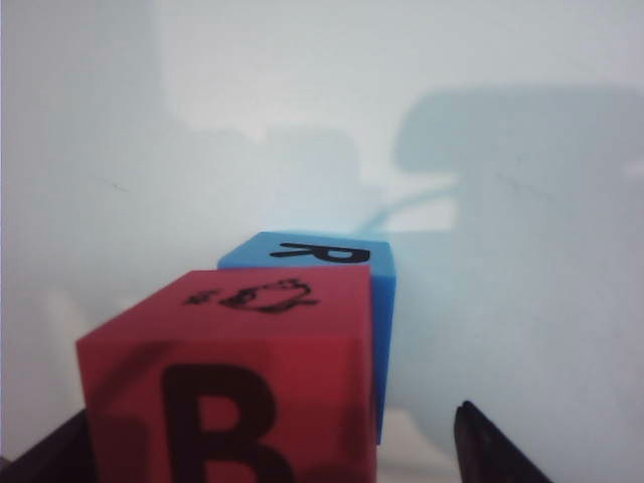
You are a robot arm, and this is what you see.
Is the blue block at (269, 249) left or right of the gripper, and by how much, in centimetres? left: 1.2cm
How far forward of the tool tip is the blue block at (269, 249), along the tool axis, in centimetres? 6.3cm
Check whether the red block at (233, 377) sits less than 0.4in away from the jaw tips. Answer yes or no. no
